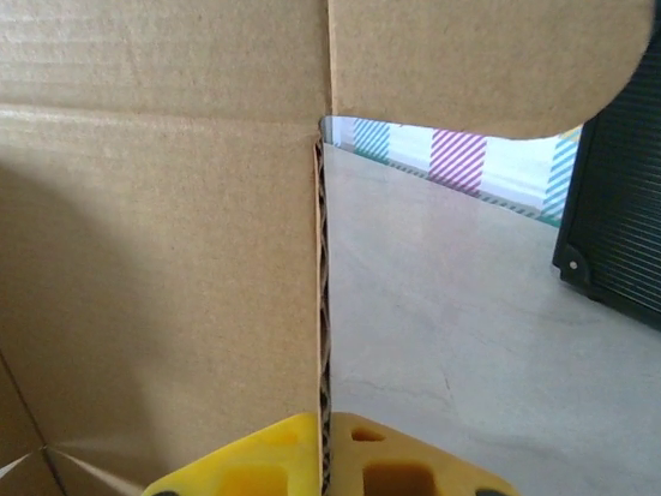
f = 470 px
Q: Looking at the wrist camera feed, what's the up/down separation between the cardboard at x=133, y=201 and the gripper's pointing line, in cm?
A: 3.8 cm up
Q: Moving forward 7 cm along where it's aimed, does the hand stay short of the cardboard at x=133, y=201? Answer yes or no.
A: no
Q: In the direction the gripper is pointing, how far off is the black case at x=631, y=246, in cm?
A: approximately 22.7 cm
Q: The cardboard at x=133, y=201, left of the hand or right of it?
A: left
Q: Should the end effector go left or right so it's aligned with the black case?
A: right
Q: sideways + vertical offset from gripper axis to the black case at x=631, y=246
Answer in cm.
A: 21.3 cm right, then 5.9 cm down
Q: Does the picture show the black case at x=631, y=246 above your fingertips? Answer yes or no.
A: yes
